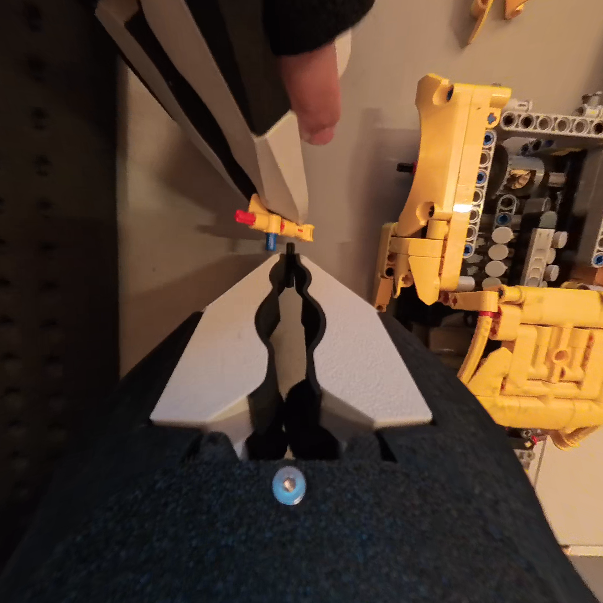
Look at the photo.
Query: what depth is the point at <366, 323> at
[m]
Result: Approx. 0.092 m
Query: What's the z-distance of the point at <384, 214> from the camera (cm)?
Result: Approx. 17.1 cm
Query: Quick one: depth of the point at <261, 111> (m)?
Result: Approx. 0.075 m
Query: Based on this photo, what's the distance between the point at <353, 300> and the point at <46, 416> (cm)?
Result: Approx. 19.5 cm
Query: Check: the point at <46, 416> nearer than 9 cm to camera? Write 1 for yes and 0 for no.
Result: 0
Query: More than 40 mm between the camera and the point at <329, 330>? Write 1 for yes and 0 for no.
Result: 1
